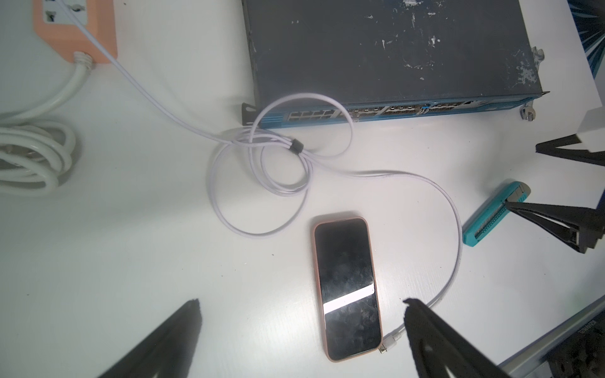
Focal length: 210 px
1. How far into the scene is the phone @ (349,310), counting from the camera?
25.1 cm
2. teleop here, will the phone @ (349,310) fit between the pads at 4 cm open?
no
